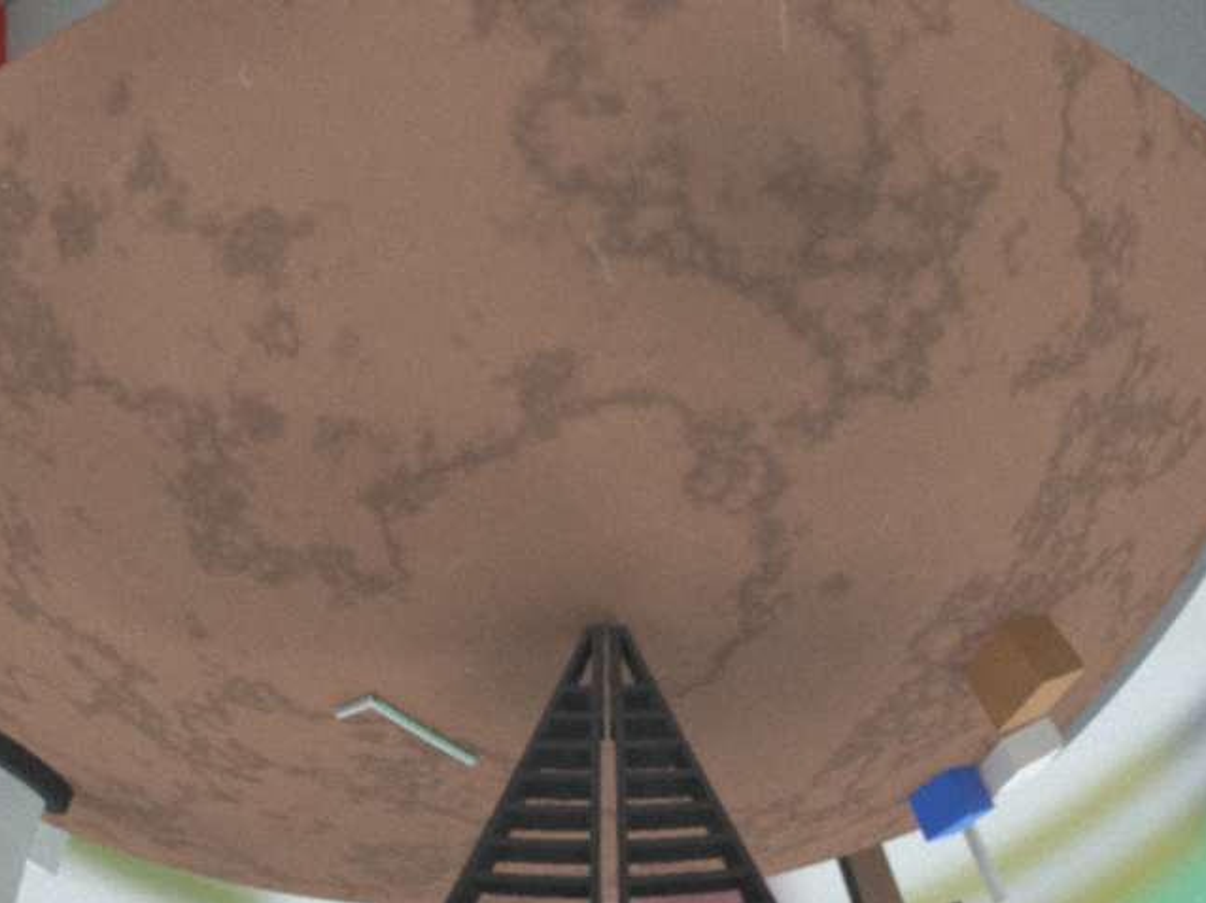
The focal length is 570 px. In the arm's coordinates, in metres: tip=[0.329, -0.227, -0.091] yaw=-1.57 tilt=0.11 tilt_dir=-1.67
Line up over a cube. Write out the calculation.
Cube: pixel (949, 801)
Spot straight below the gripper: (604, 628)
Error right in the image ≈ 0.206 m
Error up in the image ≈ -0.202 m
Image right, in the arm's axes = (cos(yaw), sin(yaw)) = (cos(-1.57), sin(-1.57)) = (0.001, -1.000)
Image up, in the arm's axes = (-sin(yaw), cos(yaw)) = (1.000, 0.001)
Move = error right × image right + error up × image up = 0.206 × (0.001, -1.000) + (-0.202) × (1.000, 0.001) = (-0.202, -0.206) m
Target = tip + move = (0.329, -0.227) + (-0.202, -0.206) = (0.127, -0.433) m
Length of the move = √((-0.202)² + (-0.206)²) = 0.289 m
Lined up already (within 0.02 m)? 0.289 ≥ 0.02, so no
